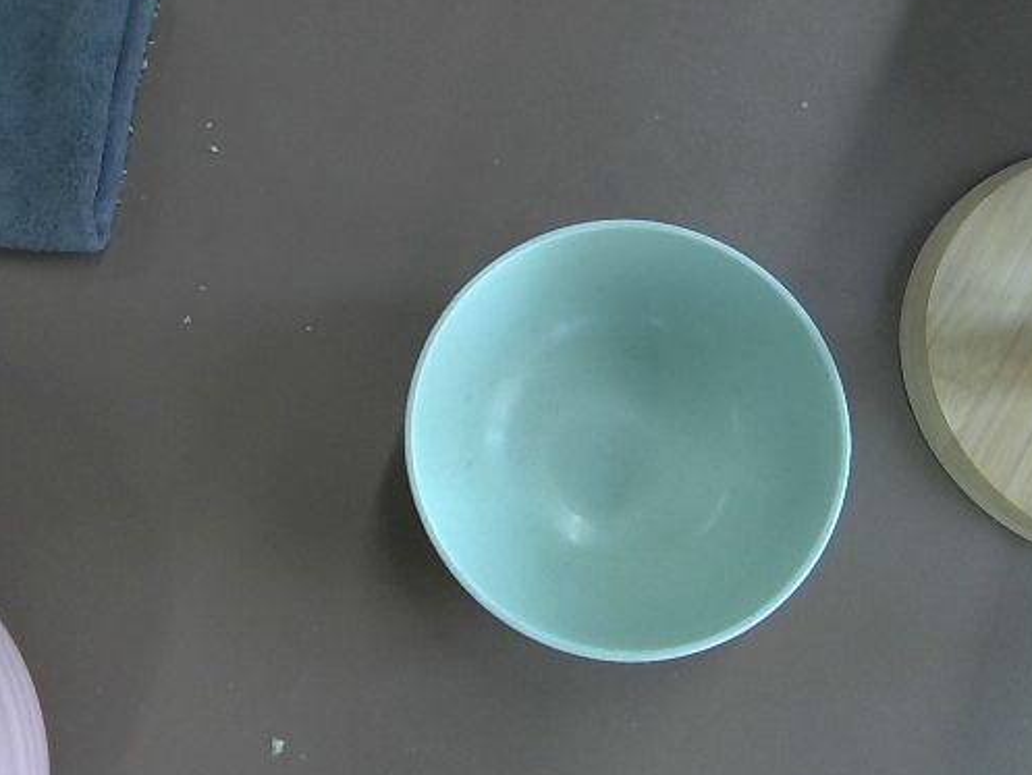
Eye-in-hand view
Please work out how wide the green bowl is. [m] Format: JSON
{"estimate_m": 0.133}
